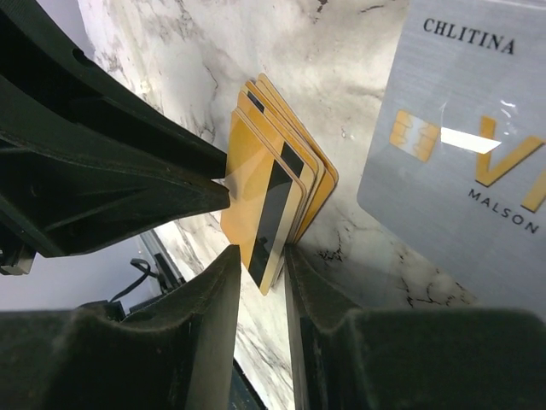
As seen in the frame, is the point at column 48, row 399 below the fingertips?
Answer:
yes
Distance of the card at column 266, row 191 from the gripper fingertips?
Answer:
2.7 cm
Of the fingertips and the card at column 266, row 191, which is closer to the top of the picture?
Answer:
the card at column 266, row 191
